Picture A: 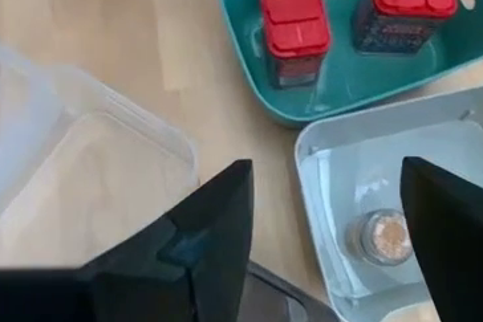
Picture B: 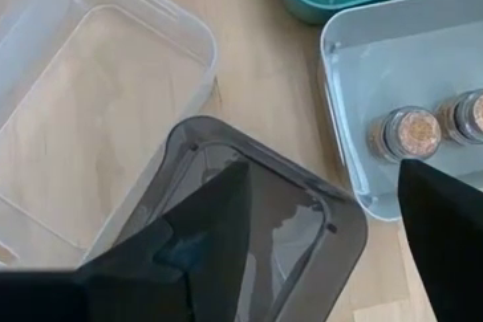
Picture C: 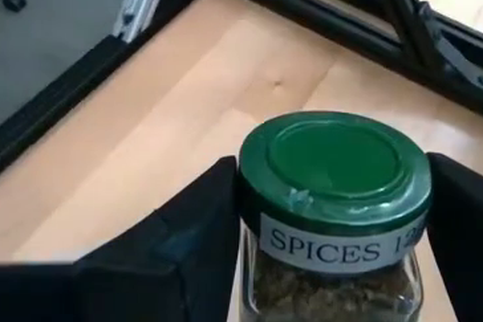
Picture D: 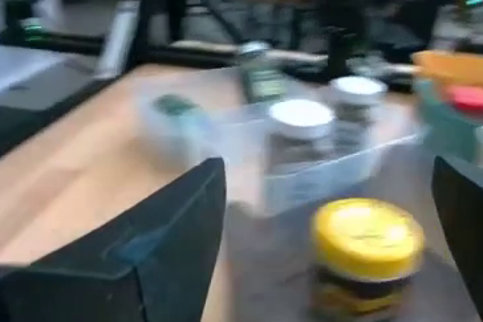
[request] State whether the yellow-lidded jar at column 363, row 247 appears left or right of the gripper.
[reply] right
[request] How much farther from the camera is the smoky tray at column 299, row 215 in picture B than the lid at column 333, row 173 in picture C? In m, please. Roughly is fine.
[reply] 0.25
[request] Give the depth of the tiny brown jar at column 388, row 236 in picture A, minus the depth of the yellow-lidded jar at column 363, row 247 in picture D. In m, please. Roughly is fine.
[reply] 0.11
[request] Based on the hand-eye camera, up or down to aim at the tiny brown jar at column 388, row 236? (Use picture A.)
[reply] down
